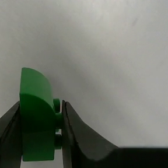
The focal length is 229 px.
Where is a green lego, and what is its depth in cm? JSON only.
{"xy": [37, 107], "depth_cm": 12.9}
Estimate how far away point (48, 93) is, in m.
0.141
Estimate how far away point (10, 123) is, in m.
0.103
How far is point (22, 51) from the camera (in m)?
0.196
